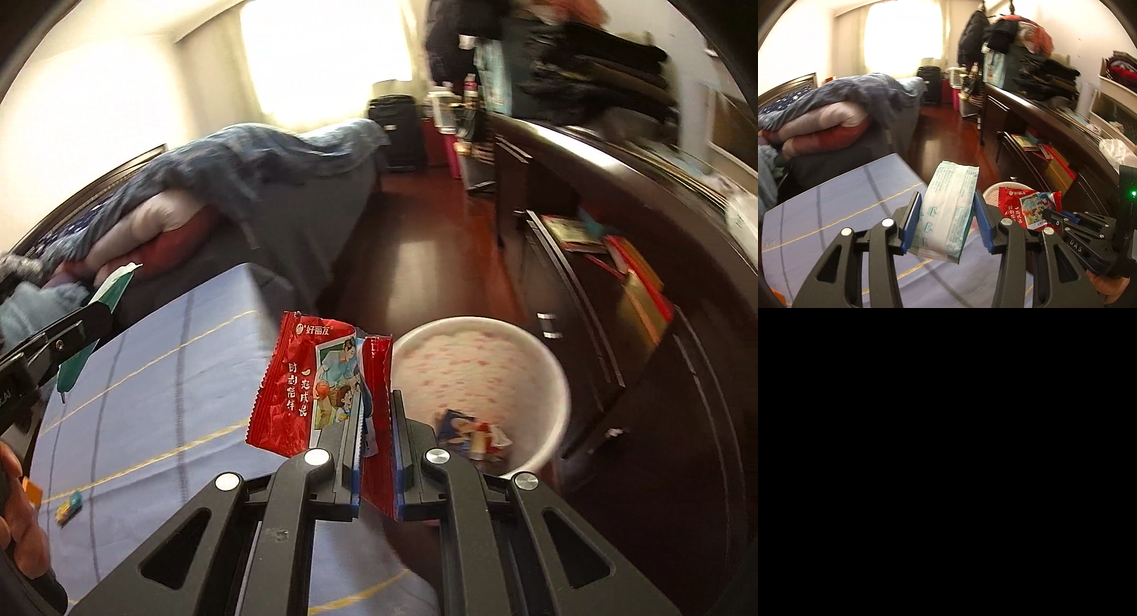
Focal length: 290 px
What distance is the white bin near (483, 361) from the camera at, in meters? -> 0.396
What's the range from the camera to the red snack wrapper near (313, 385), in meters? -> 0.152
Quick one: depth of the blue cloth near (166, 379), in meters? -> 0.272
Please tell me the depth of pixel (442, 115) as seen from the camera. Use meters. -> 1.710
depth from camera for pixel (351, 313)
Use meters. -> 1.106
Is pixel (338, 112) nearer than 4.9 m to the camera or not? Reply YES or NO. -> YES
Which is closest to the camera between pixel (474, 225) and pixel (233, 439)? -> pixel (233, 439)
